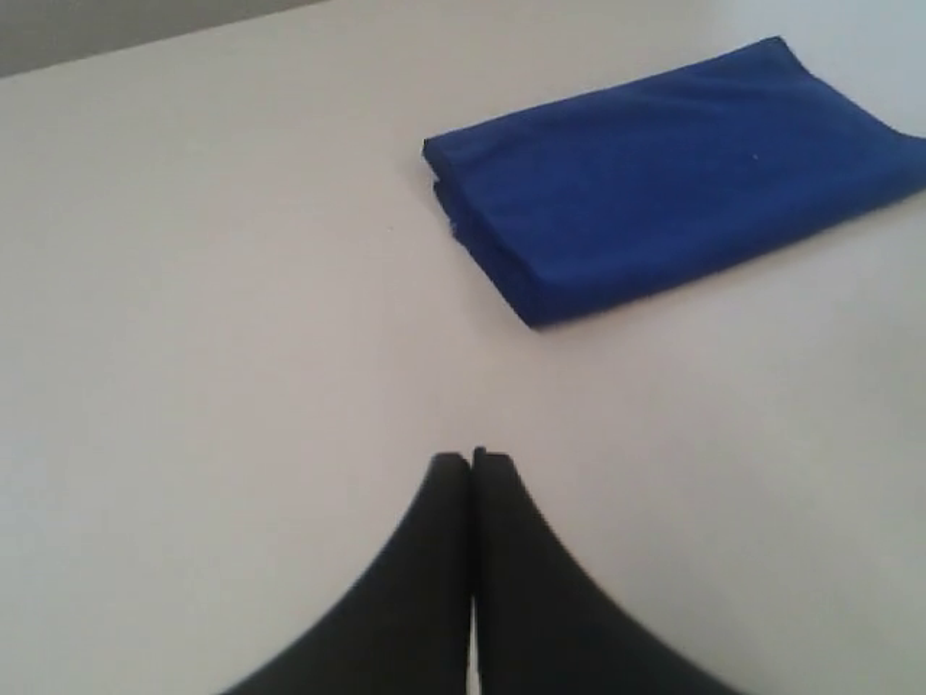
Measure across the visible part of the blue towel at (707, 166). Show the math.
True size ≈ 29.6 cm
Edge pixels: (460, 240), (873, 117)
Apparent size = sqrt((873 - 460)^2 + (240 - 117)^2) = 431 px
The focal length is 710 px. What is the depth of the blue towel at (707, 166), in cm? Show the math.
Depth = focal length * true size / apparent size = 710 * 29.6 / 431 = 48.8 cm
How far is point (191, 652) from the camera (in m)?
0.28
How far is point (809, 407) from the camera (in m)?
0.35
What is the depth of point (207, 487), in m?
0.33
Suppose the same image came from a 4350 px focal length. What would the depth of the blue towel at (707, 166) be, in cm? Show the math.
Depth = focal length * true size / apparent size = 4350 * 29.6 / 431 = 298.7 cm
